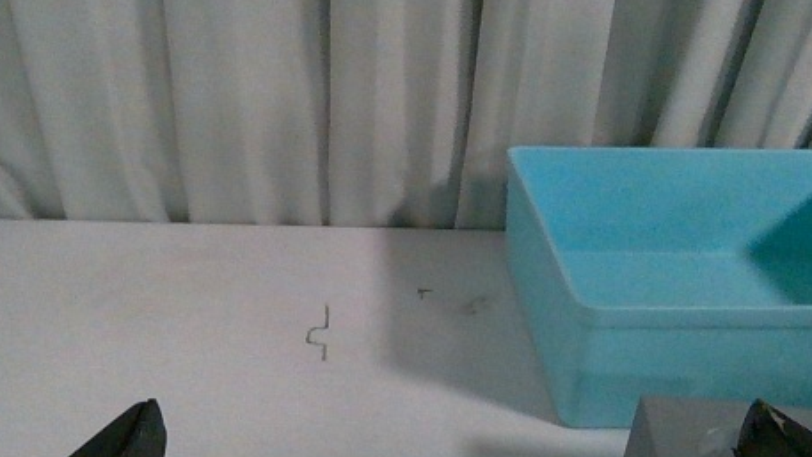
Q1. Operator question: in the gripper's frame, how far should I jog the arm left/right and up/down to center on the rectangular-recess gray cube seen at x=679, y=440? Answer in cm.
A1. 14.0cm to the right; 17.6cm down

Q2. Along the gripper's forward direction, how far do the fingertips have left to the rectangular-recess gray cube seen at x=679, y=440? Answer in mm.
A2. 174mm

